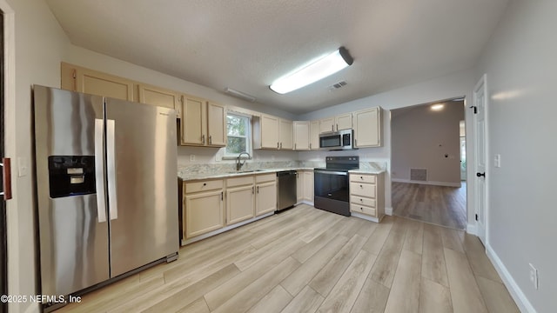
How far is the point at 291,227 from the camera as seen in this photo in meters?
2.71

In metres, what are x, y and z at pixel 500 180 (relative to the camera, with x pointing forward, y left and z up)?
(1.62, -2.18, -0.23)

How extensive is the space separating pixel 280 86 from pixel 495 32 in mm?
2526

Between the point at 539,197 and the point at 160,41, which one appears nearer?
the point at 539,197

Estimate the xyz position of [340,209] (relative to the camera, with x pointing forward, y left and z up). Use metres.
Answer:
(3.26, -1.23, -1.04)

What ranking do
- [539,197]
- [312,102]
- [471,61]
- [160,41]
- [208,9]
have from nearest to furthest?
[539,197]
[208,9]
[160,41]
[471,61]
[312,102]

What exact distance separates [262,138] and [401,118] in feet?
20.2

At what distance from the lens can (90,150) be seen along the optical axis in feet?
4.76

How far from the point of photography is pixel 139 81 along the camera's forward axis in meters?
2.32

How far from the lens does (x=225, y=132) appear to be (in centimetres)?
292

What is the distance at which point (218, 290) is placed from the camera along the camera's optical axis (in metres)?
1.47

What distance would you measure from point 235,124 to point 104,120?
2.18m

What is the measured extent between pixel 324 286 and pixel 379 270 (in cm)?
64

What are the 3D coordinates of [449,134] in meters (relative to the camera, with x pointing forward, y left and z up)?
(5.78, -5.98, 0.78)

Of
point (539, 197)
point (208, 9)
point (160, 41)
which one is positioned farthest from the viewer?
point (160, 41)

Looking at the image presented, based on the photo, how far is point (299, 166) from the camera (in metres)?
4.88

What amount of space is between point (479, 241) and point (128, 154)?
4.38 metres

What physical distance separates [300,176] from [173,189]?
8.86 ft

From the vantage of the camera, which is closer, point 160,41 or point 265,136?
point 160,41

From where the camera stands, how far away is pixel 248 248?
2133mm

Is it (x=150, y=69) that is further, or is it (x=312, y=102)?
(x=312, y=102)

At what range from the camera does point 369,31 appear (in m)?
1.73

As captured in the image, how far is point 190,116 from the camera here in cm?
252
